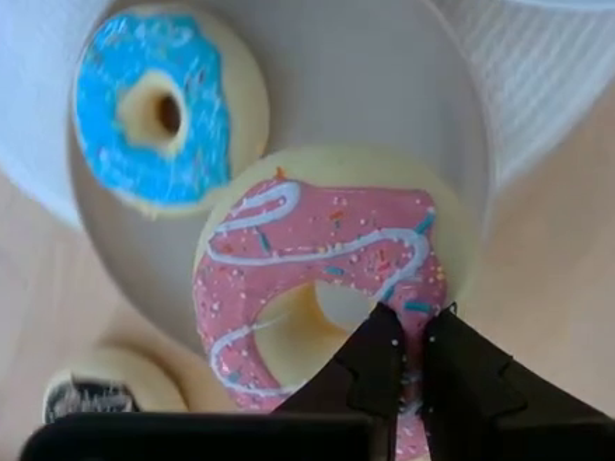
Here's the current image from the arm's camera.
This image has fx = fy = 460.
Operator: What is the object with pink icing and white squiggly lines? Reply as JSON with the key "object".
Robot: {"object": "donut"}
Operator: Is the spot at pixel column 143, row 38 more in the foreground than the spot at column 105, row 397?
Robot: yes
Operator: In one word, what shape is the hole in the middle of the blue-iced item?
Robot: Round
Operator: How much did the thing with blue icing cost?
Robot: I can't tell its price from the photo.
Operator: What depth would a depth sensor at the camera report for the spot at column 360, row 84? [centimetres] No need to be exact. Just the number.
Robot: 19
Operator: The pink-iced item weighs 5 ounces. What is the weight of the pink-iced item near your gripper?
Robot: It weighs 5 ounces.
